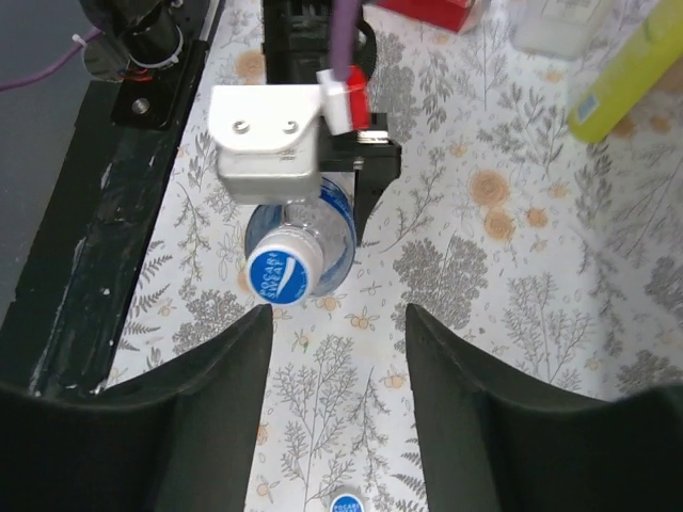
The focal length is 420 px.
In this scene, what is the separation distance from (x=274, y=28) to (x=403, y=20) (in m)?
0.327

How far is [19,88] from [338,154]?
0.534 meters

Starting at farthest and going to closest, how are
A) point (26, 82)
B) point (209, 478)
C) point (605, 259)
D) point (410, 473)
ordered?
point (26, 82)
point (605, 259)
point (410, 473)
point (209, 478)

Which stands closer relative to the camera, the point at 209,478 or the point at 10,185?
the point at 209,478

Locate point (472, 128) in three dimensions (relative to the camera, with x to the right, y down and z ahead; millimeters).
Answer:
(139, -141, 446)

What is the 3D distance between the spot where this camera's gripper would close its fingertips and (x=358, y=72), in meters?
0.088

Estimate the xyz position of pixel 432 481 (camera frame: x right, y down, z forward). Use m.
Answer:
(0.023, 0.056, 0.105)

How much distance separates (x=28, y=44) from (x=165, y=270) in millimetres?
363

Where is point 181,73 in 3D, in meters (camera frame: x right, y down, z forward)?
(-0.185, -0.217, 0.482)

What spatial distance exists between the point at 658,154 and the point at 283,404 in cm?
45.2

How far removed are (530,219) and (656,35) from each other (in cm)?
17.1

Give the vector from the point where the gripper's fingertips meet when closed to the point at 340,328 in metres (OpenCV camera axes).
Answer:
(0.000, 0.044, 0.247)

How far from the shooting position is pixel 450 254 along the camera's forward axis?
1.345 ft

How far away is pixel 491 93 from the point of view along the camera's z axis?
0.457 meters

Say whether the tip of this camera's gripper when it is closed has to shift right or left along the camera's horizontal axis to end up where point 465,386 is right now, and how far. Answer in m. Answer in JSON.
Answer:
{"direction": "right", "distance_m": 0.025}

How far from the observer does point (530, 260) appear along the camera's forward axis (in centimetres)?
40.4

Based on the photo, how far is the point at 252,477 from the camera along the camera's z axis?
14.38 inches

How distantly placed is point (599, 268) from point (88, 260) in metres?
0.511

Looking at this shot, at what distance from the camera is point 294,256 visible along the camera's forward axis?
169 millimetres

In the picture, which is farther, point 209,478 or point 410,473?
point 410,473

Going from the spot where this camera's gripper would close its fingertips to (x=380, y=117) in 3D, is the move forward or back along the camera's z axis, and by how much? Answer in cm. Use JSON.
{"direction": "forward", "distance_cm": 7.8}

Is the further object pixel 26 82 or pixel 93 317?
pixel 26 82

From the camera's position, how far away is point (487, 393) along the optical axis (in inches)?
2.88

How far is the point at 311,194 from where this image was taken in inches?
7.06

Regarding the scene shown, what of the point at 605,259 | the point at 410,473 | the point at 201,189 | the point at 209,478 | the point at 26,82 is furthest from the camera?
the point at 26,82

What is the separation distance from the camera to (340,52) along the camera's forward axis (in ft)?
0.465

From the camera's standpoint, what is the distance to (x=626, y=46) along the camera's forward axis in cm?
34.7
